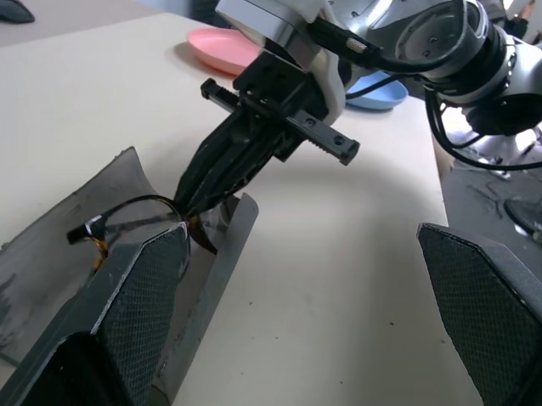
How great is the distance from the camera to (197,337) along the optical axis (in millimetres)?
191

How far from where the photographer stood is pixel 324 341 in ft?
0.692

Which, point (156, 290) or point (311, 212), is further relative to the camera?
point (311, 212)

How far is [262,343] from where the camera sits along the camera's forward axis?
0.201 metres

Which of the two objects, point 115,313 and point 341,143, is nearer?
point 115,313

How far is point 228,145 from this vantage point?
19.3cm

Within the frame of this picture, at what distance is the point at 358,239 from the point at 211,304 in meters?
0.144

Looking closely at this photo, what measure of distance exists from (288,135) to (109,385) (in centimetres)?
16.4

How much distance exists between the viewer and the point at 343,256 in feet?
0.891

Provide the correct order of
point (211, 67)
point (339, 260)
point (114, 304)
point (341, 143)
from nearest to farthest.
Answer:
point (114, 304) → point (341, 143) → point (339, 260) → point (211, 67)

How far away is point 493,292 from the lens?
67mm

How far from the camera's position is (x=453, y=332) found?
0.082 m

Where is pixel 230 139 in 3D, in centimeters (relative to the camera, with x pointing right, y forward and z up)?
(-2.3, 19.4, 3.7)

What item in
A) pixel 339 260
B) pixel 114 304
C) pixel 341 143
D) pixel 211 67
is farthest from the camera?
pixel 211 67

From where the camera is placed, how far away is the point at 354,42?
136mm

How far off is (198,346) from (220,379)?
0.022 metres

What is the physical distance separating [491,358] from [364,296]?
18.2 centimetres

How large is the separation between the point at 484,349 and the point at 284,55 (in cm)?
14.7

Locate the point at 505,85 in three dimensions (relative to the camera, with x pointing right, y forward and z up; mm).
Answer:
(195, 273, 98)

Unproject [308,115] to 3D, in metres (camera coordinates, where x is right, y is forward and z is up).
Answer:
(0.021, 0.189, 0.049)

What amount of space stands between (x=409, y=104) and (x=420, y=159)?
0.720 ft

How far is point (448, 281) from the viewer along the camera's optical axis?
0.279 ft
